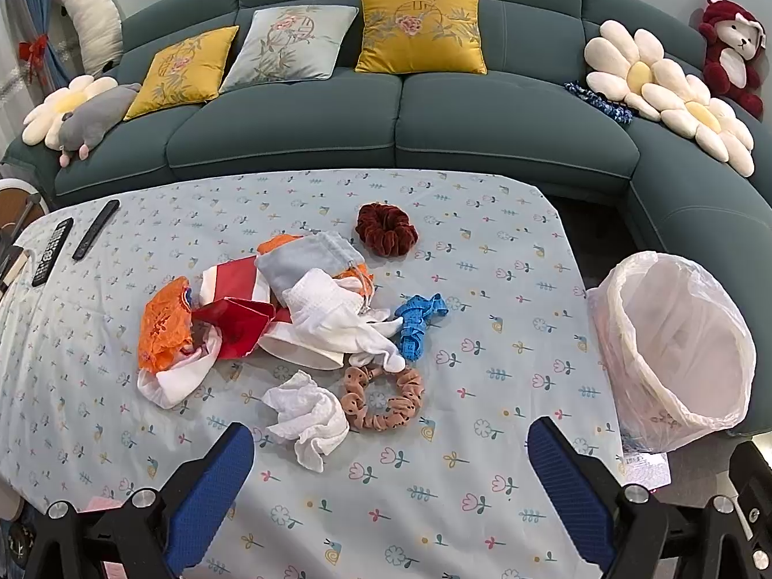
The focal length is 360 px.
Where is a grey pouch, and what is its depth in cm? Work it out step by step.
Location: (327, 252)
Edge pixels: (266, 278), (349, 243)
Apparent span = sqrt((349 - 266)**2 + (278 - 243)**2) = 90 px
Actual span ~ 9.5 cm
Distance from the camera = focal length * actual span / apparent span = 360 * 9.5 / 90 = 38.0 cm
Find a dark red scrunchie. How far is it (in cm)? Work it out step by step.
Location: (385, 228)
Edge pixels: (357, 225), (417, 236)
Apparent span = sqrt((417 - 357)**2 + (236 - 225)**2) = 61 px
Actual span ~ 7.5 cm
Distance from the camera = focal length * actual span / apparent span = 360 * 7.5 / 61 = 44.3 cm
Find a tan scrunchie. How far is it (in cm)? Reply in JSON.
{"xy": [401, 407], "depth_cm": 29.4}
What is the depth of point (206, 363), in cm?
31.3
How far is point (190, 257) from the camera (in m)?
0.431
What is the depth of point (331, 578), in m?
0.223
